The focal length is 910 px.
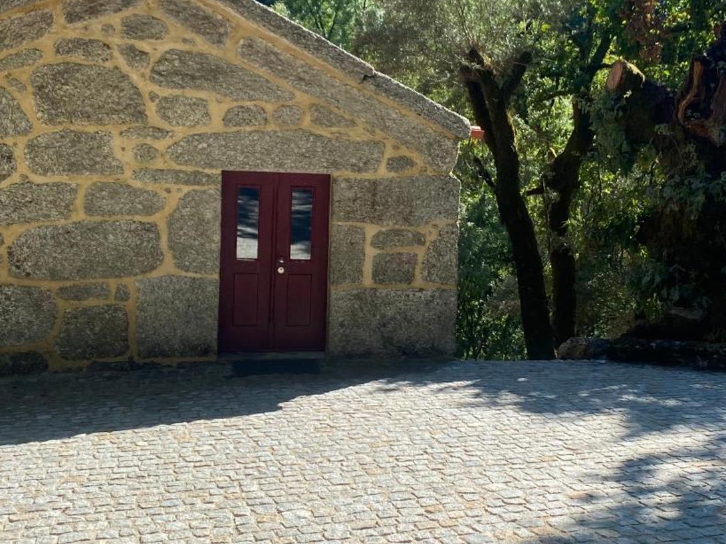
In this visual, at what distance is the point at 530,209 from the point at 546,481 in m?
13.2

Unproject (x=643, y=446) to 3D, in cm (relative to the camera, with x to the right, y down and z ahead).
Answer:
(179, 111, 577)

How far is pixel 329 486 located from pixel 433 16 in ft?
35.7

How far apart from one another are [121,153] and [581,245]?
8567mm

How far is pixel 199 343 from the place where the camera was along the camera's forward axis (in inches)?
315

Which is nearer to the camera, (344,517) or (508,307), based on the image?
(344,517)

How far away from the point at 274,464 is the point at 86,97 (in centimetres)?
366

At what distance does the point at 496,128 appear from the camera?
14909mm

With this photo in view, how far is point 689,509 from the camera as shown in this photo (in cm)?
464

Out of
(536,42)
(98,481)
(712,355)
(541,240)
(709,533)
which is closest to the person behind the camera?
(709,533)

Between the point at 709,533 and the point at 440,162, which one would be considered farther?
the point at 440,162

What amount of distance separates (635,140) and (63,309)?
6386 mm

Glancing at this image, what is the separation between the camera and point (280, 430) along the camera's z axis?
6.17 metres

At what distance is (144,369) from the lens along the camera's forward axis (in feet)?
25.7

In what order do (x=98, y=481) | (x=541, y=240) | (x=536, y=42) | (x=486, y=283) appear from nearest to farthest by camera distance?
1. (x=98, y=481)
2. (x=536, y=42)
3. (x=541, y=240)
4. (x=486, y=283)

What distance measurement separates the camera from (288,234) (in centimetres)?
824

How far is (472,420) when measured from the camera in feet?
21.2

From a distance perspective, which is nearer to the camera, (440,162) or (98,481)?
(98,481)

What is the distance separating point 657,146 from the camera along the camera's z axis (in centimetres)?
996

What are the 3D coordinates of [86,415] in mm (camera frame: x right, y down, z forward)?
(-1943, 1006, 6541)

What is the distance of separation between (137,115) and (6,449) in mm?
2992

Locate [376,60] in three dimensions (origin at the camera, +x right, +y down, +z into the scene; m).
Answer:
(0.23, -3.57, 15.21)

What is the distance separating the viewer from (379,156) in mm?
8158
